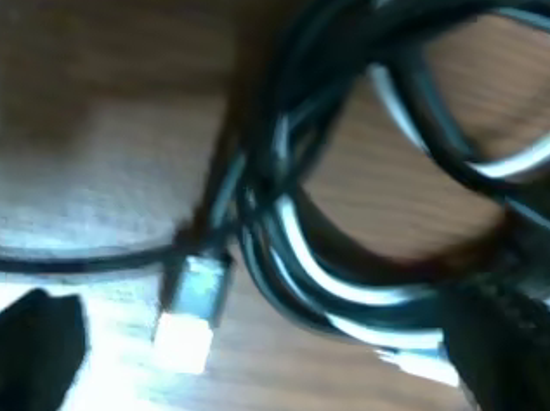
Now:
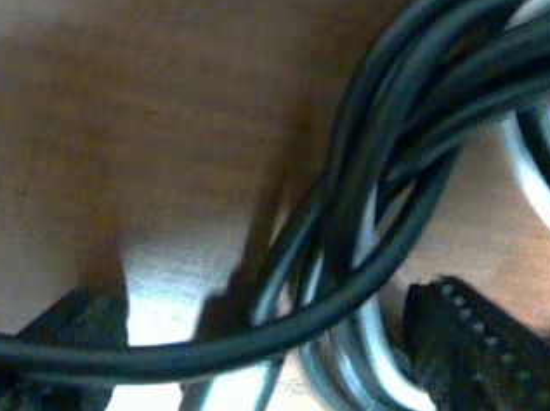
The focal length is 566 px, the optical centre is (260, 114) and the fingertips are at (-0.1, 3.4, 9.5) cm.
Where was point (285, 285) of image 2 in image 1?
[233, 204]
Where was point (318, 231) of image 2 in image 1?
[254, 161]
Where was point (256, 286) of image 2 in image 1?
[211, 204]
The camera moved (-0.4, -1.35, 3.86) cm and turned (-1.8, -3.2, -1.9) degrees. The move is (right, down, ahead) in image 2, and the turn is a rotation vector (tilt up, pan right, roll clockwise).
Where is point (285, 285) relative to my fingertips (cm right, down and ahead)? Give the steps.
Match in image 1: (233, 204)
Lens distortion: small
With the camera's turn undone = (233, 204) rotated by (1.8, 3.2, 1.9) degrees = (262, 185)
Parallax in y = 185 − 285 = -100 px
Pixels from centre = 185 − 114 = 71 px
Depth = (focal length × move down − pixels from centre × move ahead) / parallax = (566 × (-1.35) − 71 × 3.86) / (-100) = (-764.1 − 274.06) / (-100) = -1038.16 / (-100) = 10.4 cm
Right of the camera = (x − centre x) × depth / focal length = (285 − 260) × 10.4 / 566 = 0.5 cm
Down from the camera = (y − centre y) × depth / focal length = (285 − 114) × 10.4 / 566 = 3.1 cm
From the fingertips = (right, down, depth) − fingertips = (0.5, 3.1, 10.4) − (-0.1, 3.4, 9.5) = (0.6, -0.3, 0.9) cm
Would the fingertips close on that exact spot? maybe
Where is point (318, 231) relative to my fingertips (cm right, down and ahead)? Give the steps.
Match in image 1: (254, 161)
Lens distortion: small
With the camera's turn undone = (254, 161) rotated by (1.8, 3.2, 1.9) degrees = (284, 143)
Parallax in y = 143 − 231 = -88 px
Pixels from centre = 143 − 114 = 29 px
Depth = (focal length × move down − pixels from centre × move ahead) / parallax = (566 × (-1.35) − 29 × 3.86) / (-88) = (-764.1 − 111.94) / (-88) = -876.04 / (-88) = 10.0 cm
Right of the camera = (x − centre x) × depth / focal length = (318 − 260) × 10.0 / 566 = 1.0 cm
Down from the camera = (y − centre y) × depth / focal length = (231 − 114) × 10.0 / 566 = 2.1 cm
From the fingertips = (right, down, depth) − fingertips = (1.0, 2.1, 10.0) − (-0.1, 3.4, 9.5) = (1.1, -1.3, 0.5) cm
Would the fingertips close on that exact spot? maybe
